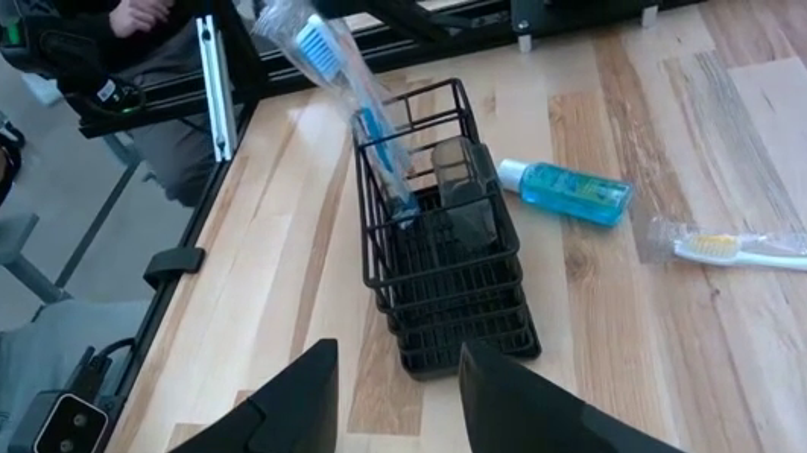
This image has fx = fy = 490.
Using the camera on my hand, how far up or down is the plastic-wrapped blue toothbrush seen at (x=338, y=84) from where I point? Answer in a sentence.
The gripper's vertical error to the plastic-wrapped blue toothbrush seen at (x=338, y=84), expressed in its own frame, is 5.9 centimetres up.
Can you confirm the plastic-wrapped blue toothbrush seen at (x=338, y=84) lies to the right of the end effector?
No
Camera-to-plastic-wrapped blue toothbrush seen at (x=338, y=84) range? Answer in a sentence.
From where the picture was taken, the plastic-wrapped blue toothbrush seen at (x=338, y=84) is about 25.4 centimetres away.
